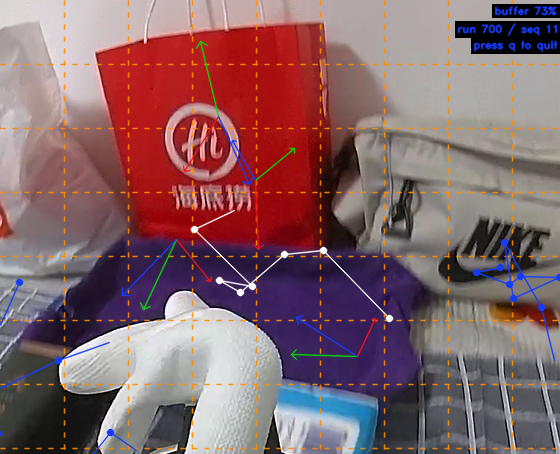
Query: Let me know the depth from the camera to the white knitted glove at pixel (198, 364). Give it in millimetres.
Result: Around 114 mm
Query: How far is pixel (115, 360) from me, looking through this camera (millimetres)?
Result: Around 133 mm
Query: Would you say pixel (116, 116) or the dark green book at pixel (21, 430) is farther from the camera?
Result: Pixel (116, 116)
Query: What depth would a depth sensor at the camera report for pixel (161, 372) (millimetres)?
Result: Around 117 mm
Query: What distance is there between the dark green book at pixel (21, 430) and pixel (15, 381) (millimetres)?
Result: Around 54 mm
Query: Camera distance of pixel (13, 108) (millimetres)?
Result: Around 430 mm
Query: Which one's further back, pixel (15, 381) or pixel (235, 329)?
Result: Pixel (15, 381)
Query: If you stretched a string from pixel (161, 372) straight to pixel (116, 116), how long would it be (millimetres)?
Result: Around 437 mm
